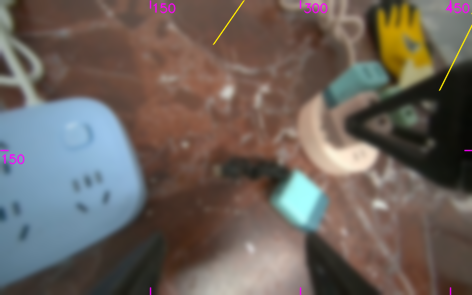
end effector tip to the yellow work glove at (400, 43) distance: 42 cm
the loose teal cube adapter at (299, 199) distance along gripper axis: 6 cm
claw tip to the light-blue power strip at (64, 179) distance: 12 cm
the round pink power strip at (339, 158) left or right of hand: right
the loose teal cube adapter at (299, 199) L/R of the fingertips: right
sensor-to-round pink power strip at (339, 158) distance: 18 cm
